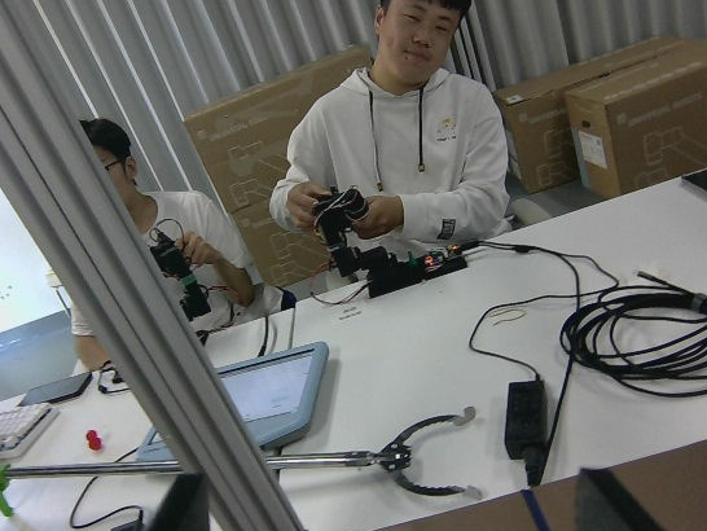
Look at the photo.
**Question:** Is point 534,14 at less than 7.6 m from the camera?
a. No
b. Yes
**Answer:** b

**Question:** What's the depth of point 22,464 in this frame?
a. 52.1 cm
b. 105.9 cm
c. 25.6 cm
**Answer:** b

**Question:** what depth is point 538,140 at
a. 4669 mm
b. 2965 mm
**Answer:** b

